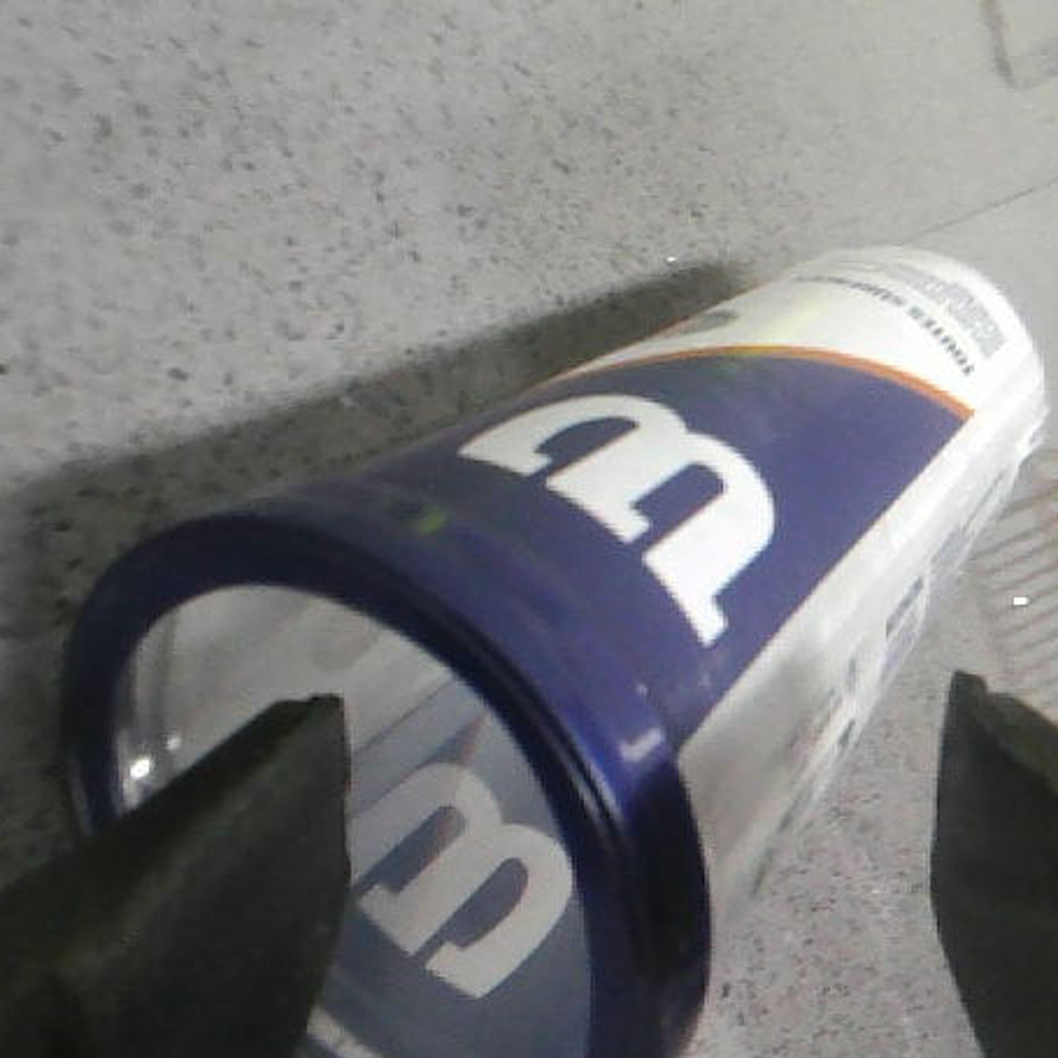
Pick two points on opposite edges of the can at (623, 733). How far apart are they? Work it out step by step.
True size ≈ 6.5 cm
Edge pixels: (490, 412), (710, 943)
Apparent size = sqrt((710 - 490)^2 + (943 - 412)^2) = 575 px
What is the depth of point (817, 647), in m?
0.133
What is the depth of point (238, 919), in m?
0.086
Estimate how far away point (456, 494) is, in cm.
11.5
